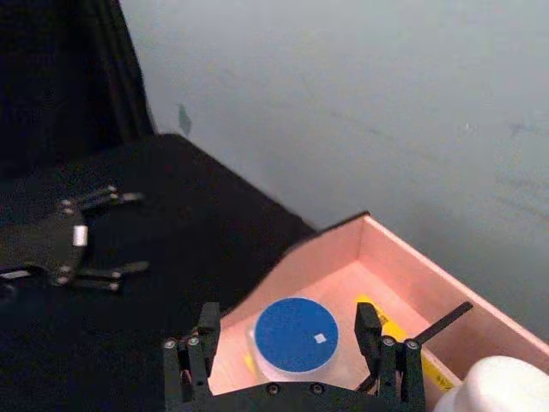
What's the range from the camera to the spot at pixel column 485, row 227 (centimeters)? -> 29.0
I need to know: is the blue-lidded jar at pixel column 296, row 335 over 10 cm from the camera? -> yes
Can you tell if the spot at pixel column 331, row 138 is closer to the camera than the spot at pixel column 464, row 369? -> no
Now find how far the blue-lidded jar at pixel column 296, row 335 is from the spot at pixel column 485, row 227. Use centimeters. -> 19.9
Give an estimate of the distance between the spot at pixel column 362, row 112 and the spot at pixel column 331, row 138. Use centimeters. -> 6.0
